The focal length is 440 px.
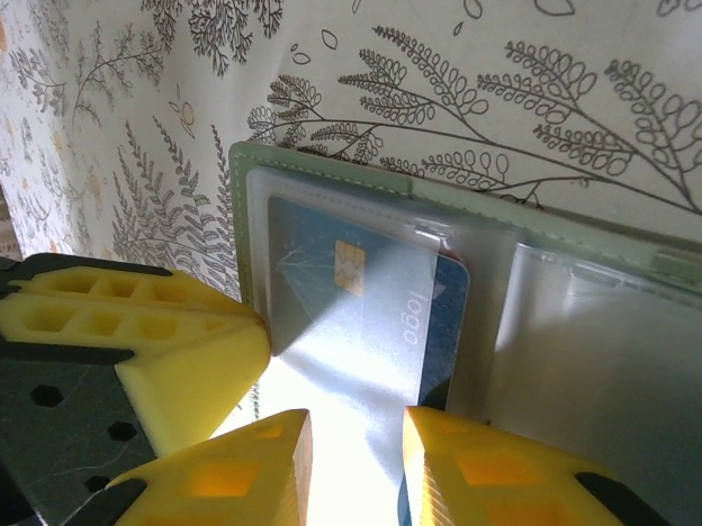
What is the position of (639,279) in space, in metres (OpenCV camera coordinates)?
(0.041, 0.002, 0.062)

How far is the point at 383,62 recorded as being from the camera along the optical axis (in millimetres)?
87

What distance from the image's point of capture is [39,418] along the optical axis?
9.5cm

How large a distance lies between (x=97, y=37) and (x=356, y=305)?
6.78 inches

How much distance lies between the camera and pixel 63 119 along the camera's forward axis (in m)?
0.248

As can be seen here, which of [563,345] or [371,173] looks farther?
[371,173]

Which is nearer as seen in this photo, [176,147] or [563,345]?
[563,345]

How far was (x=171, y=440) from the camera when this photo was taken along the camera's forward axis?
105 millimetres

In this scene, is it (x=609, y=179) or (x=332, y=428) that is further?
(x=332, y=428)

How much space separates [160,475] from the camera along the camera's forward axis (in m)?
0.064

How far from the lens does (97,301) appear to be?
11.2cm

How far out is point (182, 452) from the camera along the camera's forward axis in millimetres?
72

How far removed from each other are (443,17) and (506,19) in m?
0.012

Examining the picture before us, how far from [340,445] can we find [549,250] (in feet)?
0.261

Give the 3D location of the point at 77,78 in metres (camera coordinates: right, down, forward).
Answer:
(-0.134, -0.091, 0.213)

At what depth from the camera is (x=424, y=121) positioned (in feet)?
0.277

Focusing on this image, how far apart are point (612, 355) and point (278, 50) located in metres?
0.097

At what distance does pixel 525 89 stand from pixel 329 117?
0.153 feet

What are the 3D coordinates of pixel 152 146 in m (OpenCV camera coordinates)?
(-0.079, -0.046, 0.173)

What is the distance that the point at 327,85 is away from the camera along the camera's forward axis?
0.326 feet

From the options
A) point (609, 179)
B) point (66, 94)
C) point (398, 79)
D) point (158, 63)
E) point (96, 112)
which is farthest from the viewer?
point (66, 94)

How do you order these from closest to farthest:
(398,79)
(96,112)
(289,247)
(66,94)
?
1. (398,79)
2. (289,247)
3. (96,112)
4. (66,94)

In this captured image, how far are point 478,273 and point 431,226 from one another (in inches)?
0.47
